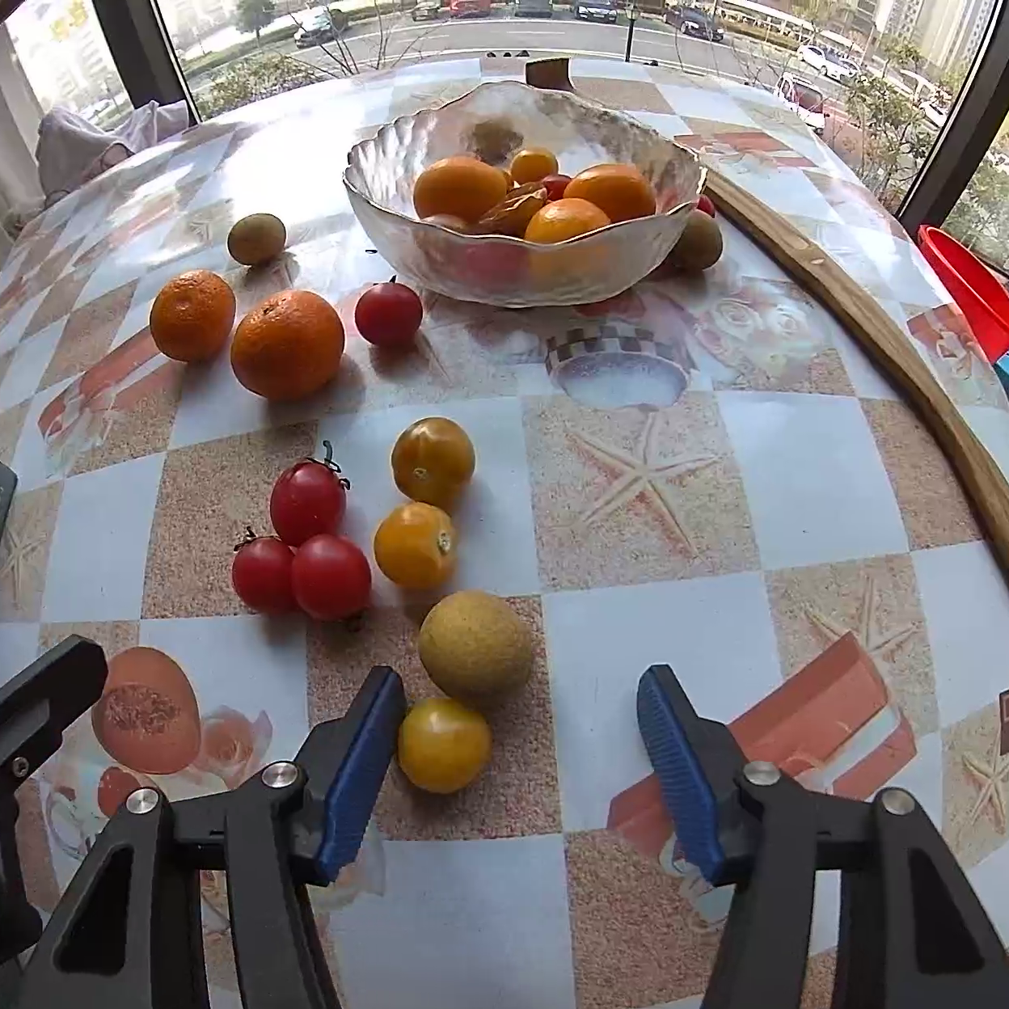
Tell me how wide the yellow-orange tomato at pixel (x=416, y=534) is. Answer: 2.0cm
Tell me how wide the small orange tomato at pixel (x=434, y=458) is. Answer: 2.2cm
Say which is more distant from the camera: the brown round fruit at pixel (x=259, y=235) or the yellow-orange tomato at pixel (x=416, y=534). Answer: the brown round fruit
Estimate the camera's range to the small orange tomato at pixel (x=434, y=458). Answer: 12.4cm
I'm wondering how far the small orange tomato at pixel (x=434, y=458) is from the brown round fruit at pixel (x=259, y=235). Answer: 15.2cm
